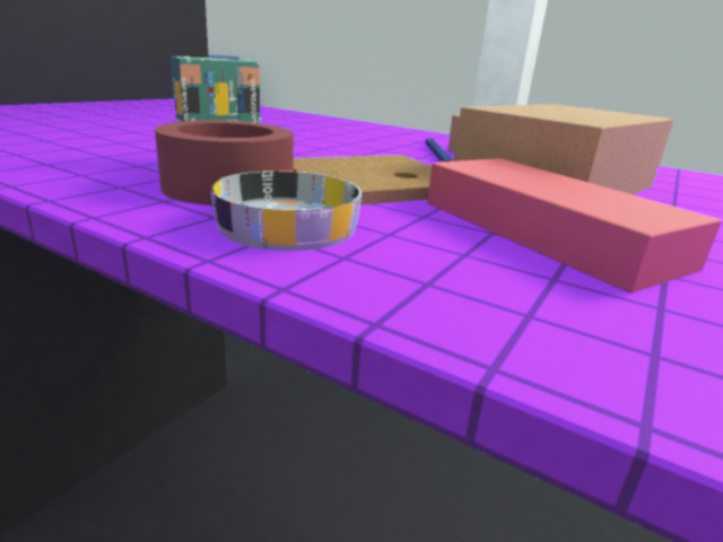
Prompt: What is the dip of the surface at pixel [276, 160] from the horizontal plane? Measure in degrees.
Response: 90

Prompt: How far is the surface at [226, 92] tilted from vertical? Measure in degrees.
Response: 0

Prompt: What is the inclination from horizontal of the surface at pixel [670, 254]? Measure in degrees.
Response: 90

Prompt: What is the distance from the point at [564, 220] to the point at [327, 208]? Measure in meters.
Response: 0.146

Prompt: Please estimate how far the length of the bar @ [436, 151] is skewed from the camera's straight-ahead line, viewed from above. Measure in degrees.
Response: 3

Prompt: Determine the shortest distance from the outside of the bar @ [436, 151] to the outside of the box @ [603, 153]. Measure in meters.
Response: 0.040

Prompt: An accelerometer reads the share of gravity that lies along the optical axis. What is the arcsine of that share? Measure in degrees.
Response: 24

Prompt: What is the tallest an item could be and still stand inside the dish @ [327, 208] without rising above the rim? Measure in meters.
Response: 0.022

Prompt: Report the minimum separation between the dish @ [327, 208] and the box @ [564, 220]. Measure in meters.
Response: 0.082

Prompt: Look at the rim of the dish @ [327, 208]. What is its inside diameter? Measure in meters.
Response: 0.096

